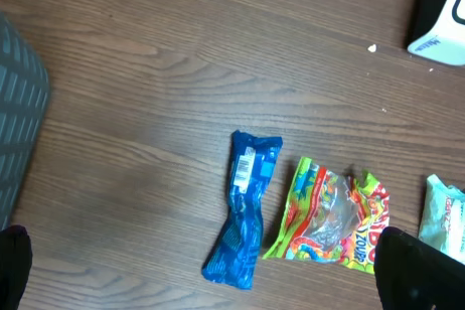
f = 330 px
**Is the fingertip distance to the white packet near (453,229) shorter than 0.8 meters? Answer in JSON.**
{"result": true}

